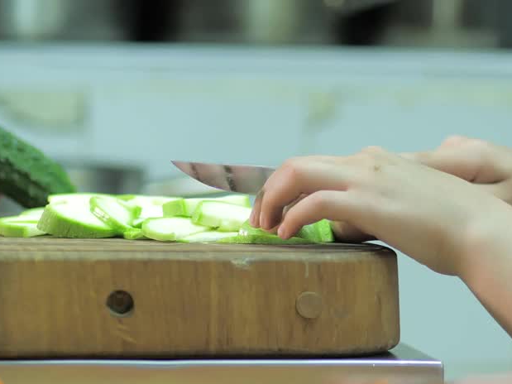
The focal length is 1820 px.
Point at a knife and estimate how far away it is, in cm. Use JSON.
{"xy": [227, 175], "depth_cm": 114.1}
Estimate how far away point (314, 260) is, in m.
1.024
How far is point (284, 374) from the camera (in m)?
1.009
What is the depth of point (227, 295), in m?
1.015
